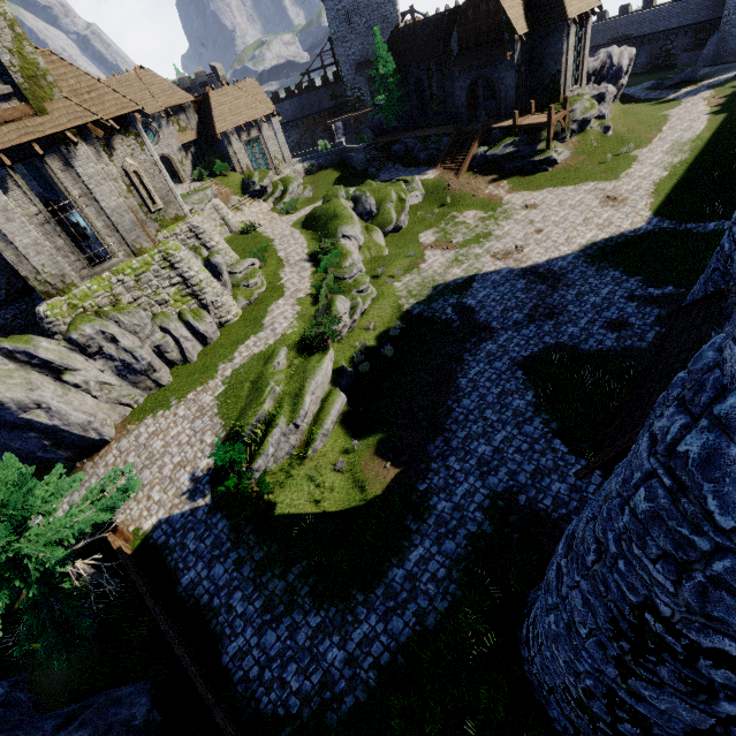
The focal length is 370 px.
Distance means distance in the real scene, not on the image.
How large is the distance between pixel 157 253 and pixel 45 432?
9.89m

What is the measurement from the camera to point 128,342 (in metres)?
17.6

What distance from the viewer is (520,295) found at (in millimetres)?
20702

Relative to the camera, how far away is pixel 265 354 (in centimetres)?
1900

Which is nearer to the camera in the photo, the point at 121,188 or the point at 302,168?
the point at 121,188

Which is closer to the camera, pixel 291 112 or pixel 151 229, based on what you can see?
pixel 151 229

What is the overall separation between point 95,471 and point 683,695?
66.6 feet

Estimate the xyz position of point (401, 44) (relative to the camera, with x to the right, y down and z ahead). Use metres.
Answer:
(3.67, -35.78, 40.76)

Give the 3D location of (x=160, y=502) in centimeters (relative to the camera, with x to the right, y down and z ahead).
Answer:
(-813, 529, 1443)

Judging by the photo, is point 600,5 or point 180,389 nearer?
point 180,389

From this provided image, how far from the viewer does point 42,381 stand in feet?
52.9

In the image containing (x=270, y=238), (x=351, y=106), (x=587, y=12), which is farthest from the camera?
(x=351, y=106)

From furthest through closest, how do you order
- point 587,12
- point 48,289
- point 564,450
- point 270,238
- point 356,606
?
1. point 587,12
2. point 270,238
3. point 48,289
4. point 564,450
5. point 356,606

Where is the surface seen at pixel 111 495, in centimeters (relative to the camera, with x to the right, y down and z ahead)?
(-811, 404, 1162)

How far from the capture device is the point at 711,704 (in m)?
4.25

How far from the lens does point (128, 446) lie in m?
16.9

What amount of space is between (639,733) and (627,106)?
182 feet

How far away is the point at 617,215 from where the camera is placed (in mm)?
24324

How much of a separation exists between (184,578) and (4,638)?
317 inches

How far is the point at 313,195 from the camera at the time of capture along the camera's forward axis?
1584 inches

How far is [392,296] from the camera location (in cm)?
2342

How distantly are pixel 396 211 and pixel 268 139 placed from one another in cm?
1918

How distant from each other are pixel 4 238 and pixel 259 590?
17755 millimetres
